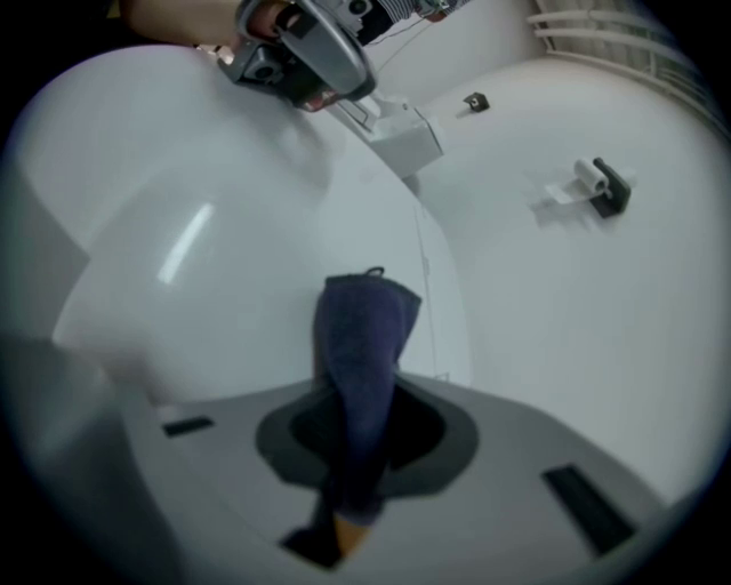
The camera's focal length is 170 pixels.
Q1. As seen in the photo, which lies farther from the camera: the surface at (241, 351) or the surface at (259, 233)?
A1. The surface at (259, 233)

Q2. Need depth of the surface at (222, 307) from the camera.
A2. Around 6.8 cm

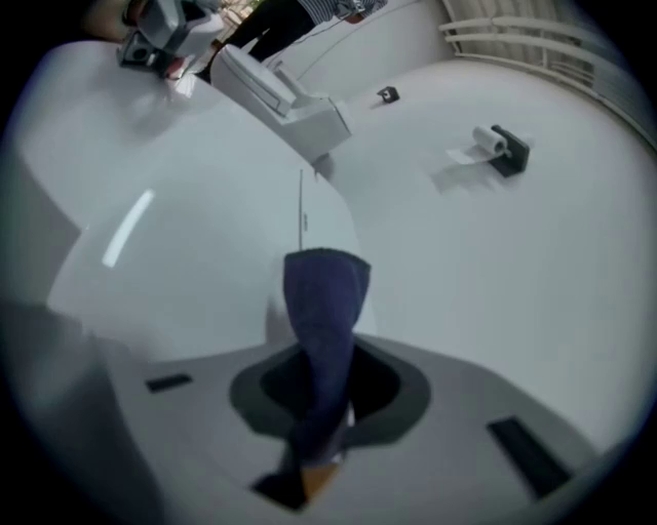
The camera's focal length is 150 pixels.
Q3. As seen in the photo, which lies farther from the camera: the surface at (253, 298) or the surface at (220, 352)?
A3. The surface at (253, 298)

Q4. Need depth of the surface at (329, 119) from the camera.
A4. Around 53.1 cm

